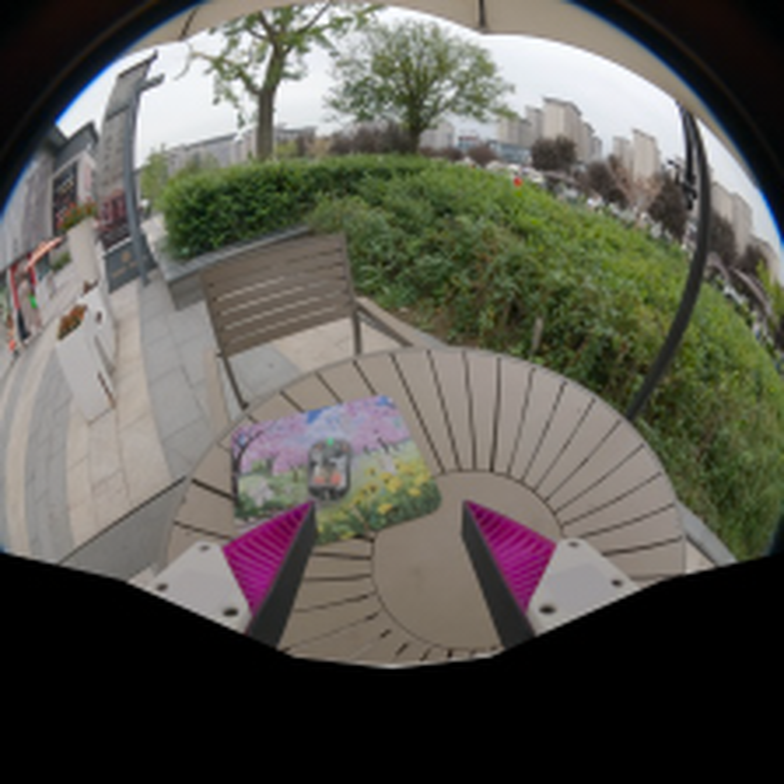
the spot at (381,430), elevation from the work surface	0.0 centimetres
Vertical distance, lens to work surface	36.5 centimetres
